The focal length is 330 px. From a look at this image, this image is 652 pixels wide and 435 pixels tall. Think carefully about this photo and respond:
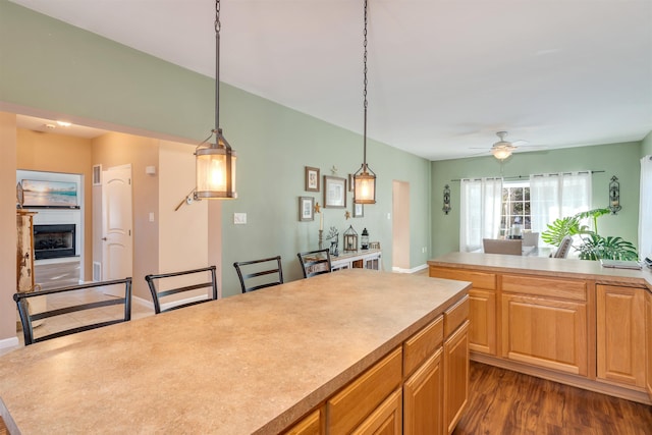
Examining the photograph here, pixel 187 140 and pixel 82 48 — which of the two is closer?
pixel 82 48

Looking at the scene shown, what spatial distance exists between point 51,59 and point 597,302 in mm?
4019

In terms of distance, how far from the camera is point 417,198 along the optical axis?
23.4ft

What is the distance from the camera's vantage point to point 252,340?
1.14m

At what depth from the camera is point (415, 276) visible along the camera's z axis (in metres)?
2.18

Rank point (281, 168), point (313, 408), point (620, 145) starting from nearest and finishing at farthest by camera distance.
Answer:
point (313, 408) < point (281, 168) < point (620, 145)

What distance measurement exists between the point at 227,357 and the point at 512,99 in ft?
12.5

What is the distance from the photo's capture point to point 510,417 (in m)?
2.17

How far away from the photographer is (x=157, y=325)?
1.30 metres

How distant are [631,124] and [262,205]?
5.03 metres

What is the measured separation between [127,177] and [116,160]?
1.62 ft

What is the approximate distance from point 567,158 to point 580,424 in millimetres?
5461

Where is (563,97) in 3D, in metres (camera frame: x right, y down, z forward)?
(2.47, -1.25, 3.47)

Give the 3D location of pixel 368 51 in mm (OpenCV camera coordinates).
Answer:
(321, -1260, 2535)

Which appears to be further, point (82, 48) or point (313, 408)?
point (82, 48)

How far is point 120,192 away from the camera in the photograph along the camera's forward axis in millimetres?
4820

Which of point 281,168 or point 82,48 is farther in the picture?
point 281,168

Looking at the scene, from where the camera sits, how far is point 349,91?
132 inches

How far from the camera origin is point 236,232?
10.8ft

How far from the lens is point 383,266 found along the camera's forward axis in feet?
18.7

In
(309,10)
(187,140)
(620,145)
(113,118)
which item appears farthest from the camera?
(620,145)

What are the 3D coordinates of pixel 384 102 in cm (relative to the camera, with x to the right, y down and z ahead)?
(65, -128, 370)

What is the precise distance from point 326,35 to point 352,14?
0.30 m
